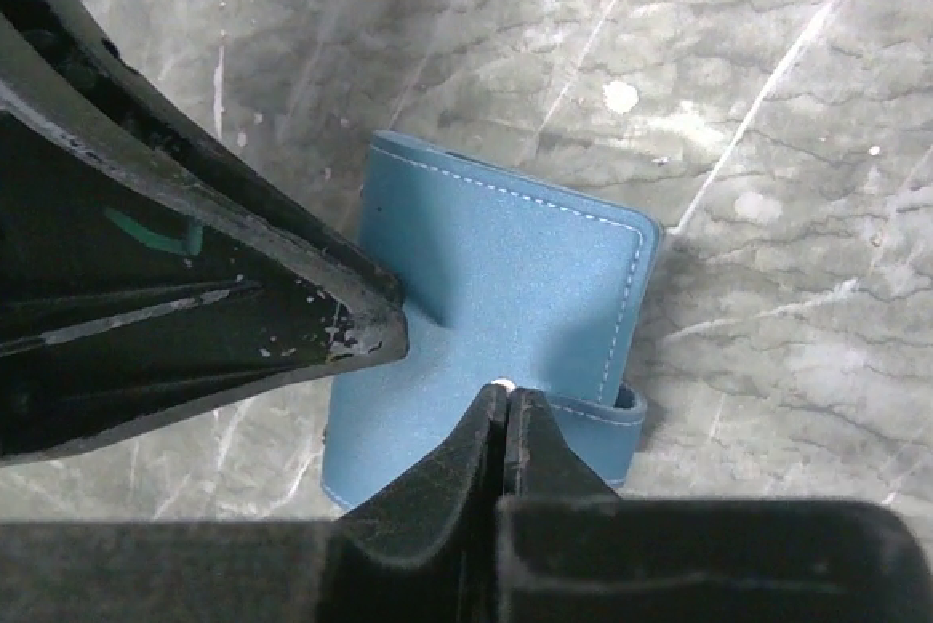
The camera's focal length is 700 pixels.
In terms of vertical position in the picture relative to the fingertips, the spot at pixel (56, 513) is further down.
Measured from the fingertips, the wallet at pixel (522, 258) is 3.2 cm away.
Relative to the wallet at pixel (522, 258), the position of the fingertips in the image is lower.
